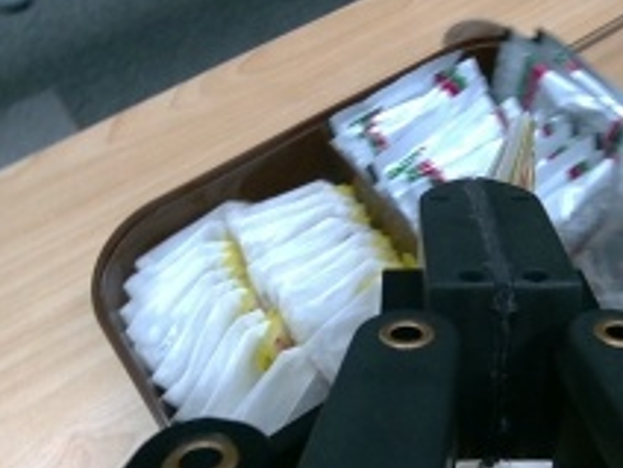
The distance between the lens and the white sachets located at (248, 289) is 29.9 cm.
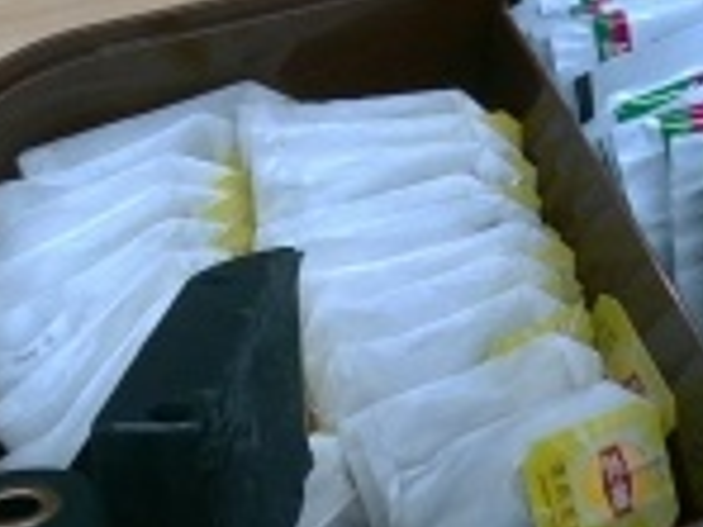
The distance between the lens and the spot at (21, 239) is 20.3 cm.
